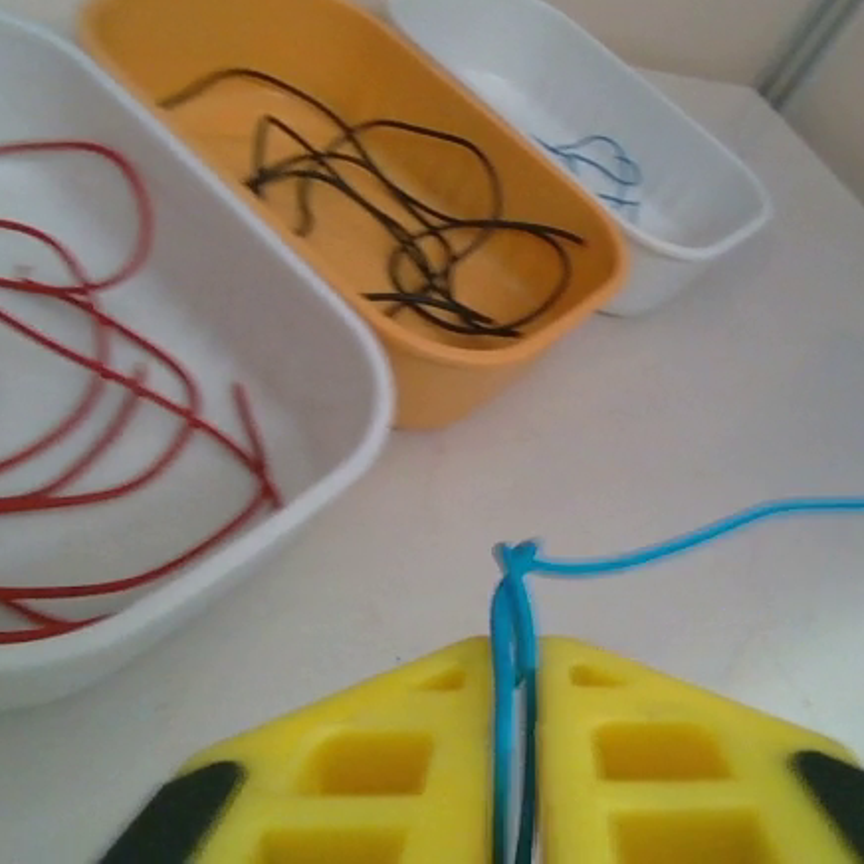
In its own frame, the gripper should go toward the orange plastic tub at (161, 36) by 6.4 inches left and 2.5 inches up.
The forward distance from the fingertips along the gripper's pointing direction to the orange plastic tub at (161, 36) is 12.7 inches.
